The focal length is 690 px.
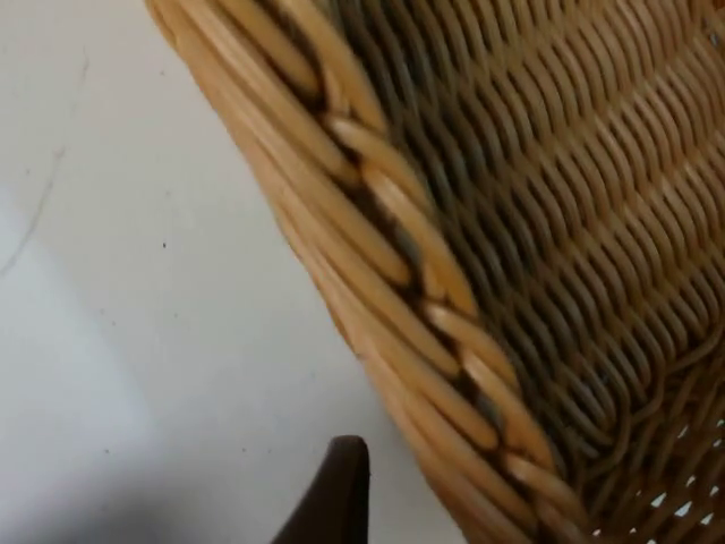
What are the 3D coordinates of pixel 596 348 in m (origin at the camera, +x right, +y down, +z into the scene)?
(0.056, 0.016, 0.171)

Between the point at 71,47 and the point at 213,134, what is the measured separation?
30 millimetres

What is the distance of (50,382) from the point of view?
12.4 cm

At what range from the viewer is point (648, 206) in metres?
0.185

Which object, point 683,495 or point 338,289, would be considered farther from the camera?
point 683,495

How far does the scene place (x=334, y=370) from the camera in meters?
0.151

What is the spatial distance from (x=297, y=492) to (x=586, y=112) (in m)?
0.116

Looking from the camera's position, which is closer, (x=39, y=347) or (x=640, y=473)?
(x=39, y=347)

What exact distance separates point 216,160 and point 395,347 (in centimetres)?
7.8

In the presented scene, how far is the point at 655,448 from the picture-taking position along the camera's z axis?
16.9cm

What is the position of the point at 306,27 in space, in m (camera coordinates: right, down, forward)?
(-0.006, -0.027, 0.074)

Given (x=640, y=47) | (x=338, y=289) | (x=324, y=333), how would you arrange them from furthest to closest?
(x=640, y=47) → (x=324, y=333) → (x=338, y=289)

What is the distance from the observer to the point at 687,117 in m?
0.194

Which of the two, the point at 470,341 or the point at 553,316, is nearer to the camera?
the point at 470,341

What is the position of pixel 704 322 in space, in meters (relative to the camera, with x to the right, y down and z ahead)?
(0.091, 0.010, 0.190)

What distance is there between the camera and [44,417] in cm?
12.3

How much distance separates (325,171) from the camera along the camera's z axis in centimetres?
7.5

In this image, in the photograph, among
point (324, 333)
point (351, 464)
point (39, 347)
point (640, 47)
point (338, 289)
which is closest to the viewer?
point (338, 289)

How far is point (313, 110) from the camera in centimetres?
7.6

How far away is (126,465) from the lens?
129 millimetres

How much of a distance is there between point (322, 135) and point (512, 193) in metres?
0.099

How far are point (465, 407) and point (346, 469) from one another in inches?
0.93

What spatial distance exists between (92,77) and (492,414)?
0.322ft
